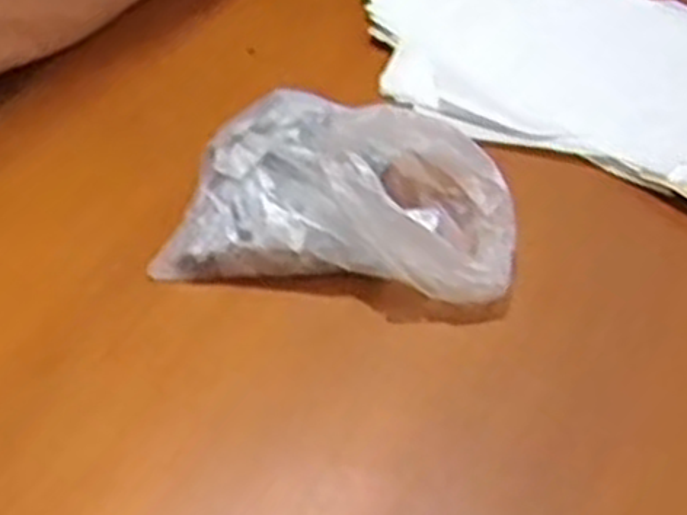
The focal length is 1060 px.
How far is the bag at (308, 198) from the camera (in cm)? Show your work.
Edges: (151, 260), (509, 288)
True span ≈ 29.4 cm
Span in the image = √((509 − 151)² + (288 − 260)²) = 359 px
Distance = focal length × true span ÷ span in the image = 1060 × 29.4 ÷ 359 = 86.8 cm
